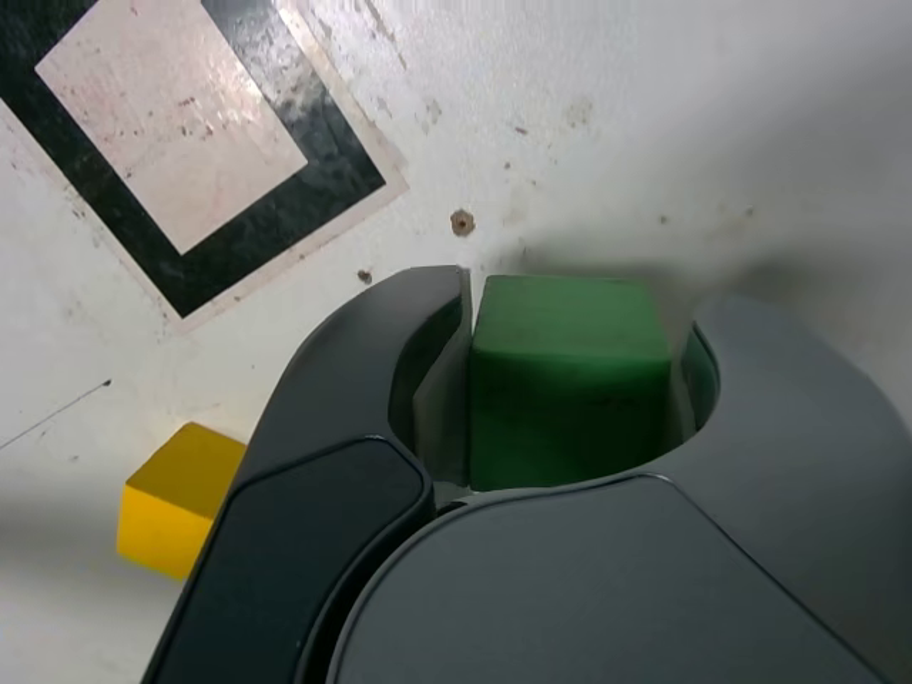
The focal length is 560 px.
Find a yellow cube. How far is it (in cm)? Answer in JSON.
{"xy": [180, 499], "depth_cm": 20.3}
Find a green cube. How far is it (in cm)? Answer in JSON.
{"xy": [569, 385], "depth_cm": 10.6}
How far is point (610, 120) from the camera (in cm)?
15.4
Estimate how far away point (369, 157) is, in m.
0.171
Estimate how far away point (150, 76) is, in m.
0.171
